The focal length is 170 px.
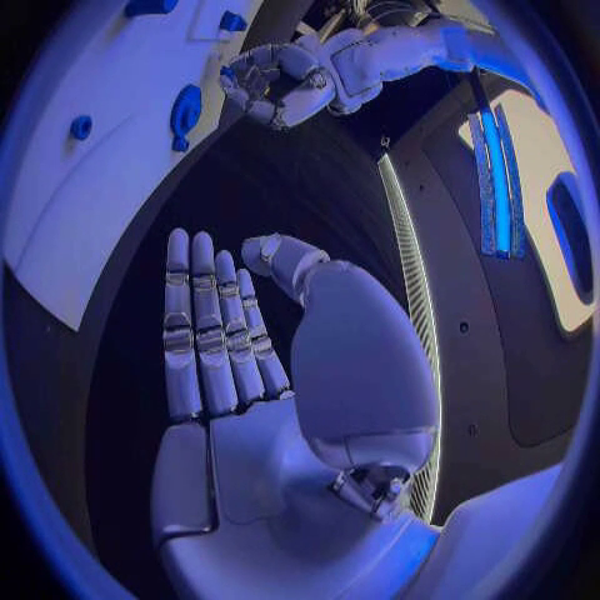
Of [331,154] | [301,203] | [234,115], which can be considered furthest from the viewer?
[331,154]

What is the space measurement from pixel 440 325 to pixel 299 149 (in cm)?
179.5

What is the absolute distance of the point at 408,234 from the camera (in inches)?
70.05

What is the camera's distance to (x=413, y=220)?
173.1 centimetres

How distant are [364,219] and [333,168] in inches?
19.71

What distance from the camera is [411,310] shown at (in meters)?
1.551

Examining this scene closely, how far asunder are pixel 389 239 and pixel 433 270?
57.5 centimetres

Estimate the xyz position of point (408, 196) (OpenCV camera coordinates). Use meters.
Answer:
(1.509, -1.101, 1.827)

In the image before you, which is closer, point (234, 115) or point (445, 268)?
point (234, 115)

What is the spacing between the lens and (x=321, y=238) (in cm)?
106.0

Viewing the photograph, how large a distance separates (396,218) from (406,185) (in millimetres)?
428

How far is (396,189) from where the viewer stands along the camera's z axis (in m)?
2.032

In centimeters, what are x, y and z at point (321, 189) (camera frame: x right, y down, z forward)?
(20.1, -68.7, 121.3)

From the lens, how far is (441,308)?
125.1 cm

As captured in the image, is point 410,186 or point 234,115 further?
point 410,186

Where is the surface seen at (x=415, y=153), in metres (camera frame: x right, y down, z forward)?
(1.698, -1.659, 1.700)

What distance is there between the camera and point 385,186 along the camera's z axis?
2249 millimetres

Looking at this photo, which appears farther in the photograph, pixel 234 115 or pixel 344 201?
pixel 344 201

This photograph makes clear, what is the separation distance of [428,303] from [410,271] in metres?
0.389

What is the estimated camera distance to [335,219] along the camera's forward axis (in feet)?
3.966

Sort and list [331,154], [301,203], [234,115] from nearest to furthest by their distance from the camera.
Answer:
1. [234,115]
2. [301,203]
3. [331,154]

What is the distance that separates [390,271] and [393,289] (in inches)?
6.69

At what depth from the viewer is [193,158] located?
0.261m
